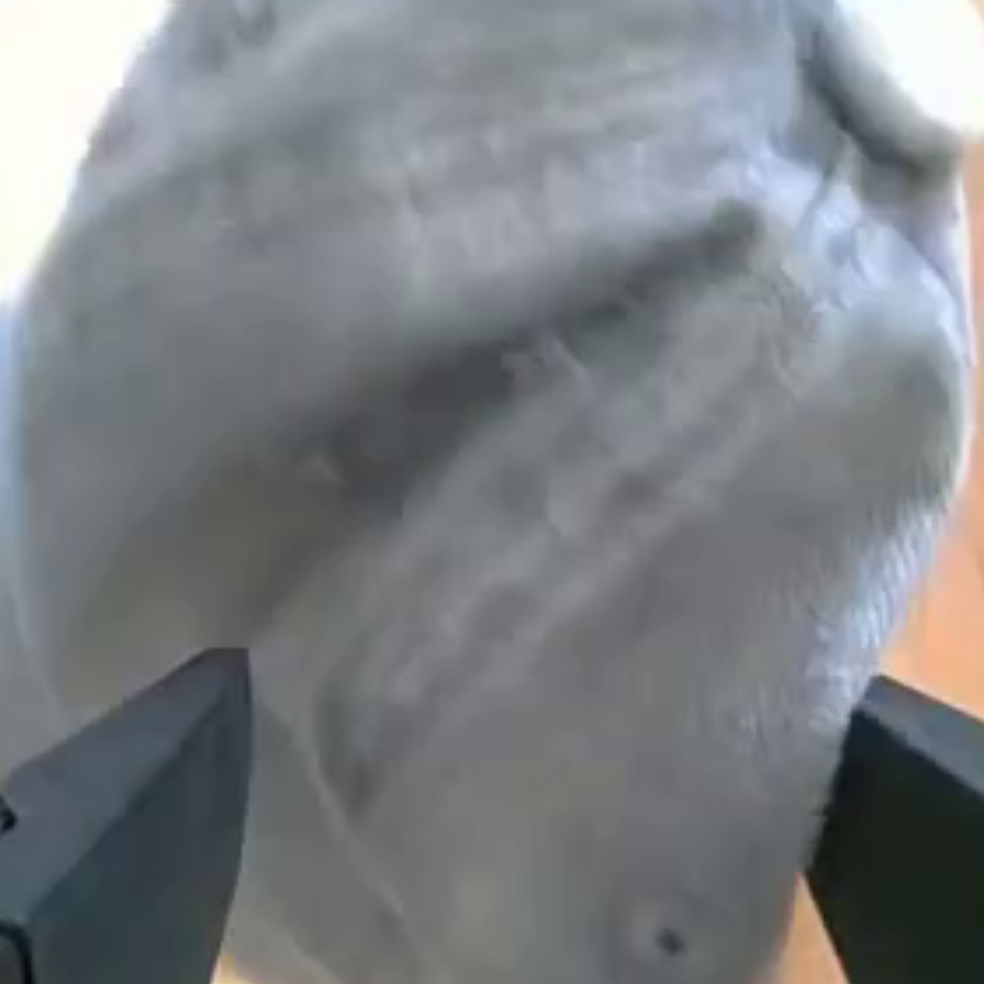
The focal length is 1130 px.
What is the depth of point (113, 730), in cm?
8.3
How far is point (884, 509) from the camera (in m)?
0.09
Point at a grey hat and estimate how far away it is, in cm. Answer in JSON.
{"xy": [453, 407], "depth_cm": 9.9}
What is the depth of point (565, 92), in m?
0.09
